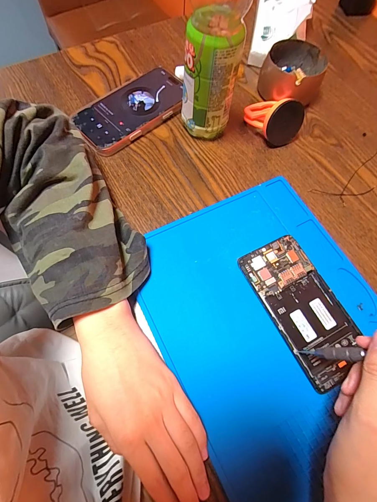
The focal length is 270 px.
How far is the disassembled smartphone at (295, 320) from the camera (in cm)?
27.6
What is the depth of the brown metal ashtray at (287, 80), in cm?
38.7
